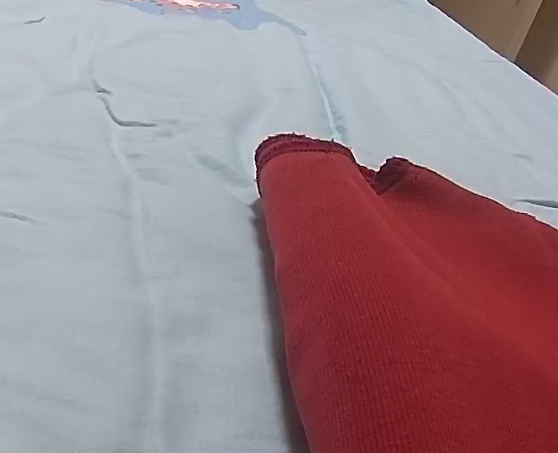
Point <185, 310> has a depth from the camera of 22.6 centimeters.
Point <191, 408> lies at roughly 18.6 centimeters from the camera.
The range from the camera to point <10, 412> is 16.1 centimeters.
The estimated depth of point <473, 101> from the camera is 70.0 centimeters.
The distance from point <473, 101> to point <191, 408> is 60.6 centimeters.
